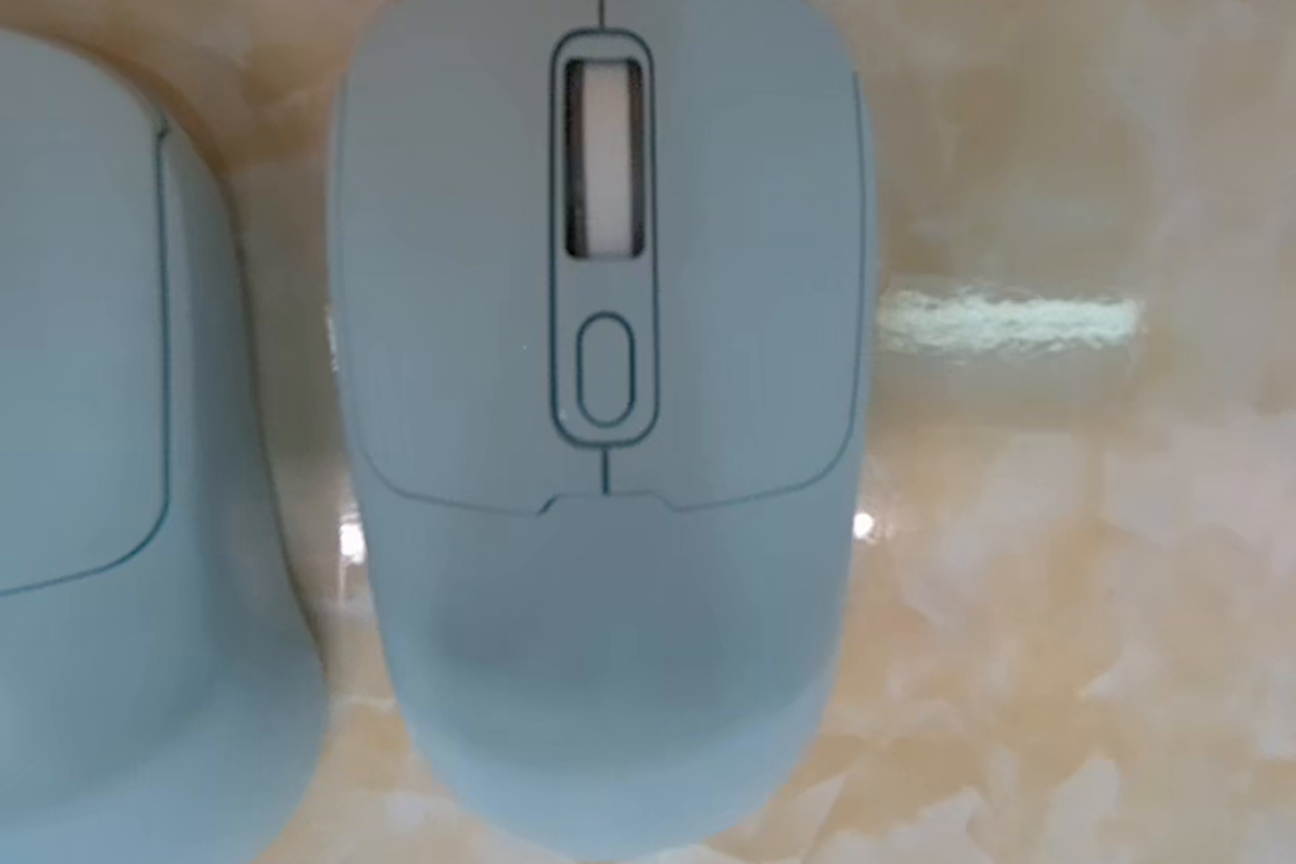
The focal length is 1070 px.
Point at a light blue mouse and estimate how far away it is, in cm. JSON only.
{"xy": [598, 192], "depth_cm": 10.0}
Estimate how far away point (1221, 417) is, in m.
0.149
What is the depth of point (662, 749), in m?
0.115
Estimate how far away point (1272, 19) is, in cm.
13.5
